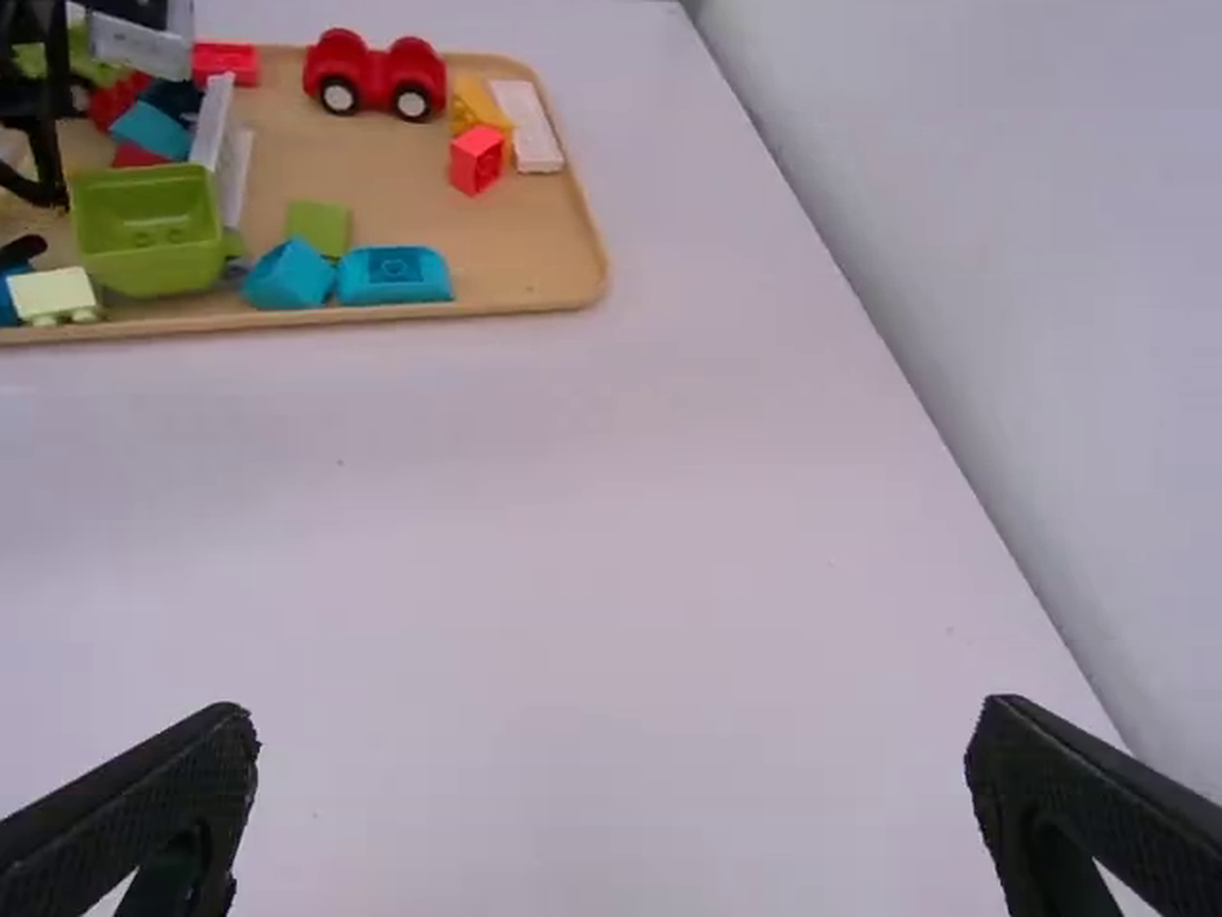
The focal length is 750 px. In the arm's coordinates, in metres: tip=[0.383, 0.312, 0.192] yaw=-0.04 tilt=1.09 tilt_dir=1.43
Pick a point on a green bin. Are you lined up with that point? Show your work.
Green bin: pixel (151, 230)
Going straight down, the gripper lands: below the picture
Error right in the picture ≈ -0.218 m
Error up in the picture ≈ 0.313 m
Picture right, in the arm's axes = (cos(yaw), sin(yaw)) = (cos(-0.04), sin(-0.04)) = (0.999, -0.040)
Picture up, in the arm's axes = (-sin(yaw), cos(yaw)) = (0.040, 0.999)
Move = error right × picture right + error up × picture up = -0.218 × (0.999, -0.040) + 0.313 × (0.040, 0.999) = (-0.205, 0.321) m
Target = tip + move = (0.383, 0.312) + (-0.205, 0.321) = (0.178, 0.633) m
Length of the move = √((-0.205)² + 0.321²) = 0.381 m
Lined up (within 0.02 m)? 0.381 ≥ 0.02, so no
